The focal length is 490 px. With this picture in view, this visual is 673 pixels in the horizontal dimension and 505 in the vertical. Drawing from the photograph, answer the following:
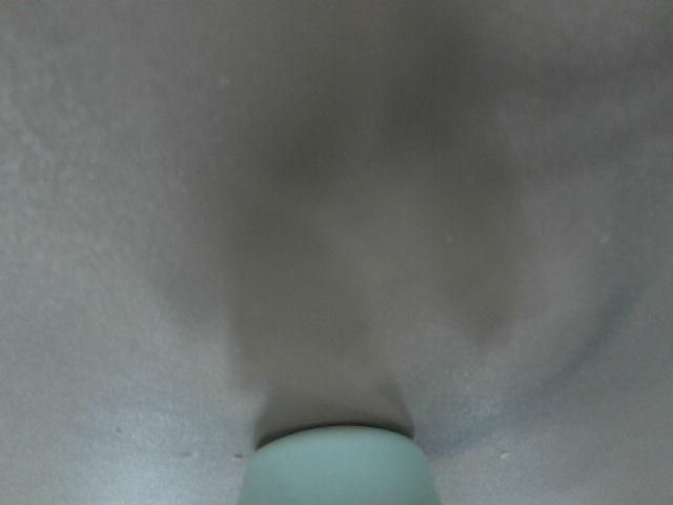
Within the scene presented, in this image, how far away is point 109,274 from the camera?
0.085m

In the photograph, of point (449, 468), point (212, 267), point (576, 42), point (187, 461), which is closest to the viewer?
point (576, 42)

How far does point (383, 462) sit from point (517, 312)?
0.191ft

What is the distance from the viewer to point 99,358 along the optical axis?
105mm

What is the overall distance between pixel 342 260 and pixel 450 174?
0.081 ft

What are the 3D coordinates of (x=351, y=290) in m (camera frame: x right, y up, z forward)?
(0.003, -0.007, 0.094)

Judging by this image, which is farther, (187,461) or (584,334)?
(187,461)

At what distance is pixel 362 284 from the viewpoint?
93 millimetres

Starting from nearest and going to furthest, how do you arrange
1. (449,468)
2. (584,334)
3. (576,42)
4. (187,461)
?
1. (576,42)
2. (584,334)
3. (187,461)
4. (449,468)

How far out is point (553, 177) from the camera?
0.076 meters

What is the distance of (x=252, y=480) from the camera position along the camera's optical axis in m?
0.136

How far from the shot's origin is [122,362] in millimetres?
107

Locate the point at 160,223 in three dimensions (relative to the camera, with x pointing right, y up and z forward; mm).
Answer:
(-28, 5, 77)

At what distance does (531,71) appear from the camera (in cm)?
6.2

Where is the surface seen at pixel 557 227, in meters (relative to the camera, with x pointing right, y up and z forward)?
(0.038, 0.005, 0.085)

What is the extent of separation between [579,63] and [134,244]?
0.070m

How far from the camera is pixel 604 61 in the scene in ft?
0.203

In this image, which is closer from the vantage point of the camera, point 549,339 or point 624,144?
point 624,144

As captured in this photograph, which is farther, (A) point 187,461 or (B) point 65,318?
(A) point 187,461

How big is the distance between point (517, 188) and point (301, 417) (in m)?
0.089

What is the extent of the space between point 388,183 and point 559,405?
0.343 feet

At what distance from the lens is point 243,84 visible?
0.199 ft

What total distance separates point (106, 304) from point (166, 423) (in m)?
0.054
